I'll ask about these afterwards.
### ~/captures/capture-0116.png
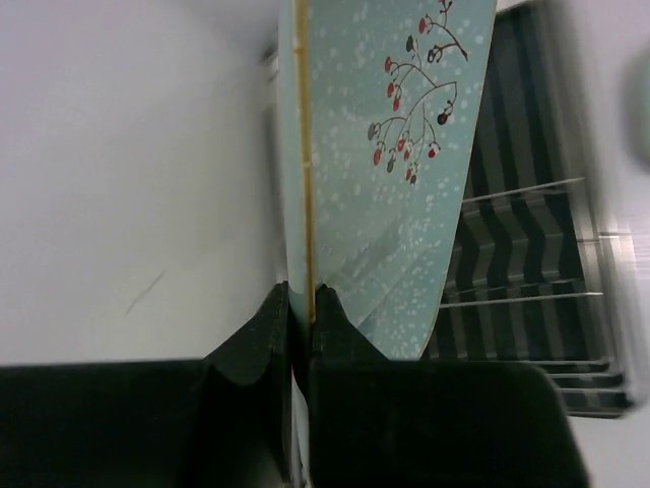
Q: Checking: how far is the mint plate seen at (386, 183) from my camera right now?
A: 18 cm
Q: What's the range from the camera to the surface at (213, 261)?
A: 61 cm
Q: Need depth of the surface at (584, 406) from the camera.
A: 37 cm
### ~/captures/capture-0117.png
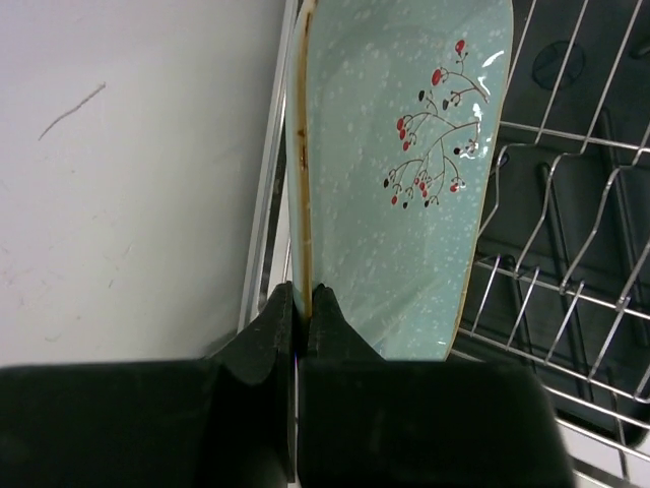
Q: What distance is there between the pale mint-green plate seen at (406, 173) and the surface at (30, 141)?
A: 32 cm
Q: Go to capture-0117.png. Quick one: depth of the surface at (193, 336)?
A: 58 cm
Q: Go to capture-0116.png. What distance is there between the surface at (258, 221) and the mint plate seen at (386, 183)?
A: 53 cm
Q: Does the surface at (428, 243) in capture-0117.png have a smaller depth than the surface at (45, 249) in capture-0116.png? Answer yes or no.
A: Yes
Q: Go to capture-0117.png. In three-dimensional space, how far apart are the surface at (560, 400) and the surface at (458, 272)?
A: 19 cm
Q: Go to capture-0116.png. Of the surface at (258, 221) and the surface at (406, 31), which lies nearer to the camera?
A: The surface at (406, 31)
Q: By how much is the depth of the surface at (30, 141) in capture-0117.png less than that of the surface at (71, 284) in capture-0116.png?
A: 11 cm
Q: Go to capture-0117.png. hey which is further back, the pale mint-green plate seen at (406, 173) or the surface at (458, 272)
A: The surface at (458, 272)
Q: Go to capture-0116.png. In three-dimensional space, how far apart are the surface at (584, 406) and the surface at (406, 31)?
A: 38 cm
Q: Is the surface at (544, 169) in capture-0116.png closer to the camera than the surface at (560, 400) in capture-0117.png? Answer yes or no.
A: No
